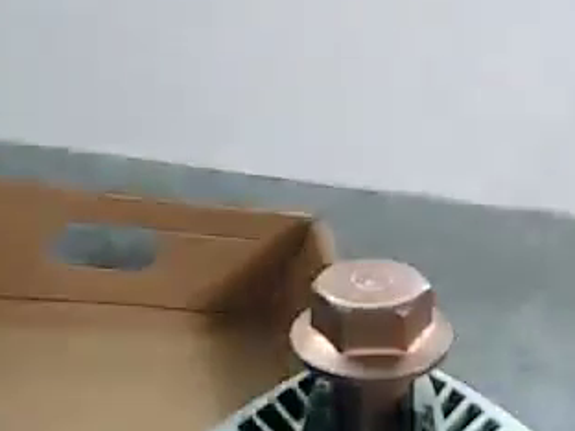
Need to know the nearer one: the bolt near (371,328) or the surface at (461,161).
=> The bolt near (371,328).
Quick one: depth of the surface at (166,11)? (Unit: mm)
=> It's roughly 441 mm from the lens.
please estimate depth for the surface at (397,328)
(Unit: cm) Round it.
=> 11 cm.
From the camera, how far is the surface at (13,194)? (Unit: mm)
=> I'd say 345 mm.
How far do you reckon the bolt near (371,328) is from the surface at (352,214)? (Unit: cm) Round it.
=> Straight line: 43 cm.
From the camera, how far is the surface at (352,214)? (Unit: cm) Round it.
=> Roughly 54 cm from the viewpoint.
